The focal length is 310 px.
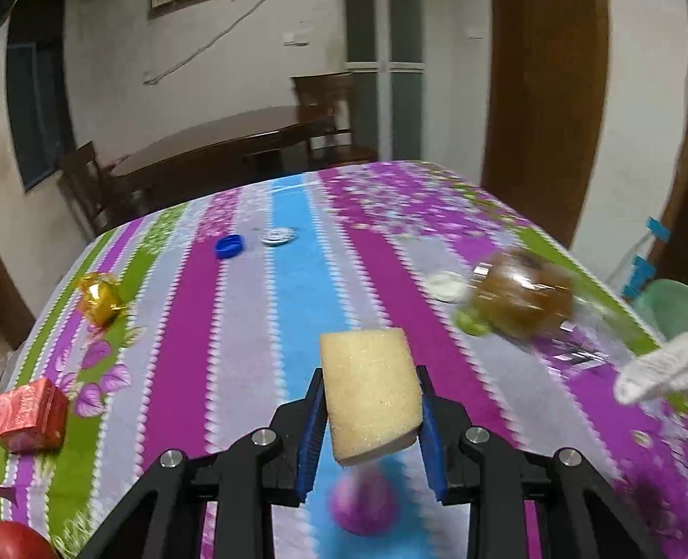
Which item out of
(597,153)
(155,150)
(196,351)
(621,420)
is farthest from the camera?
(155,150)

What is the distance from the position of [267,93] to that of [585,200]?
205.8 centimetres

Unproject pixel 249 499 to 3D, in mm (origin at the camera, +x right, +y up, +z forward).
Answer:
(-23, -48, 55)

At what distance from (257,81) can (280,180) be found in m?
1.752

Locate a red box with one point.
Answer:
[28, 415]

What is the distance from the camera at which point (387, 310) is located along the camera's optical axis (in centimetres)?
26.6

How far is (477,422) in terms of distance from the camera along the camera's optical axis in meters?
0.172

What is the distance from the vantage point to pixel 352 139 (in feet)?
7.077

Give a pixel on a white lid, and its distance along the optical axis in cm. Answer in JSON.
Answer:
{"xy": [446, 286], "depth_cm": 28.5}

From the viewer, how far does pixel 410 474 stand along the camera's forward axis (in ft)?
0.498

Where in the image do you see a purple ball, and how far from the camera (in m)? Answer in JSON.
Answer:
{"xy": [364, 501], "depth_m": 0.142}

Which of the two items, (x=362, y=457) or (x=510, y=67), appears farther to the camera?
(x=510, y=67)

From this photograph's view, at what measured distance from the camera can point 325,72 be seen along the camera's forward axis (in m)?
1.869

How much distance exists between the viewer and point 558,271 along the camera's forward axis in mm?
227

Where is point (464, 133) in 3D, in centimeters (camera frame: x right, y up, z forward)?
(87.6, 112.3, 205.1)

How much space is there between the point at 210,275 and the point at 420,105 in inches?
96.91

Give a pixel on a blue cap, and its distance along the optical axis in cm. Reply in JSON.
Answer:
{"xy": [230, 245], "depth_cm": 37.4}

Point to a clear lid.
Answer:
[280, 235]

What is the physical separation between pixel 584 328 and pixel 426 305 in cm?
15.4

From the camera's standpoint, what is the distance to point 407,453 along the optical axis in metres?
0.163

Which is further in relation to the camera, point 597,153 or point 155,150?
point 155,150

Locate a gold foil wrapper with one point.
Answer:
(99, 298)

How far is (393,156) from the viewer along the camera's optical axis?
2.456 meters
